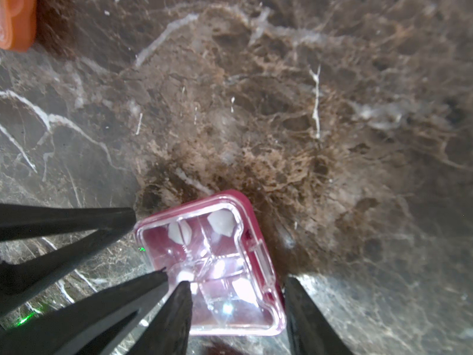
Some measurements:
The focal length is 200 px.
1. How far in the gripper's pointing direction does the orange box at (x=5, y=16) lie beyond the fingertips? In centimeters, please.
6.4 cm
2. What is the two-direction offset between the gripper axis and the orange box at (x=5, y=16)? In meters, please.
left by 0.123 m; up by 0.111 m
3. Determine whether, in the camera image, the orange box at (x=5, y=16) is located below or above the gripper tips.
above
